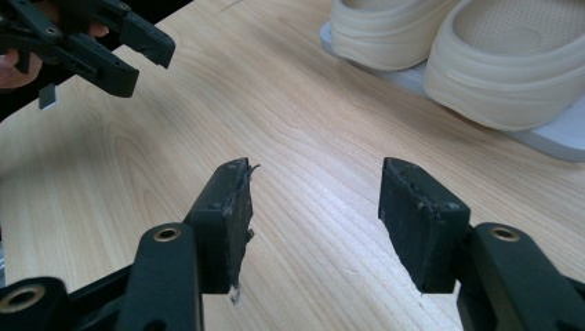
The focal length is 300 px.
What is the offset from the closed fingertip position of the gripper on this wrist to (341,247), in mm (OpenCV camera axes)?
(22, 45, 75)

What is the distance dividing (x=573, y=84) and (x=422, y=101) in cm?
8.9

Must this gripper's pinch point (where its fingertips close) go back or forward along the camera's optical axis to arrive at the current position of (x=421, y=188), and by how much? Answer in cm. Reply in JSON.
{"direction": "back", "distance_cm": 3.2}

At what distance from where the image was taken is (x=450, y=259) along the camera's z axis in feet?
0.242

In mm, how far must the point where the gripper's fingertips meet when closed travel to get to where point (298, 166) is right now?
117

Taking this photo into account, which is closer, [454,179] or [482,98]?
[482,98]

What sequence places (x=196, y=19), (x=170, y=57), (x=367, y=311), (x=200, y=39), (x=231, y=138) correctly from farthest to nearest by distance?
(x=196, y=19) > (x=200, y=39) > (x=231, y=138) > (x=170, y=57) > (x=367, y=311)

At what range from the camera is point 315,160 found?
0.229 m

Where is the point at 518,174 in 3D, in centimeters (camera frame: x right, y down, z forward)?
(14.1, 0.6, 18.6)

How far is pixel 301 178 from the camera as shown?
22.3cm

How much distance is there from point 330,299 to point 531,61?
0.167m

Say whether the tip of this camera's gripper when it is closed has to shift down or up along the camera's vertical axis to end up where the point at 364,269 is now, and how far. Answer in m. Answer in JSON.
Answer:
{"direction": "down", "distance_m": 0.055}

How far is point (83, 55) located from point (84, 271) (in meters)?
0.155

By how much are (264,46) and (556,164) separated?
0.898 feet

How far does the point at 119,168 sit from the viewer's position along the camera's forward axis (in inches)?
10.85

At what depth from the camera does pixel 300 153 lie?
235 millimetres

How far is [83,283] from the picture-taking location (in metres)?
0.218

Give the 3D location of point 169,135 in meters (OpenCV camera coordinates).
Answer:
(-0.116, -0.028, 0.284)

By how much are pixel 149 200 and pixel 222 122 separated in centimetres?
9.2

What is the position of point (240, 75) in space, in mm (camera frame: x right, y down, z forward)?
(-53, -93, 308)

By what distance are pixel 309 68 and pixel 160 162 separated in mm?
163

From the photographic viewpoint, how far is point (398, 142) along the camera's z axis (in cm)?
22.0

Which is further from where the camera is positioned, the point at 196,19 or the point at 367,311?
the point at 196,19

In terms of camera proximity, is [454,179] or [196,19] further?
[196,19]

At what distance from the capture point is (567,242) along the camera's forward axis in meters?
0.160

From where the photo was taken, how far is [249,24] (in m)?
0.359

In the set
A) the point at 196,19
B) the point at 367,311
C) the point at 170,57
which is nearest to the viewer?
the point at 367,311
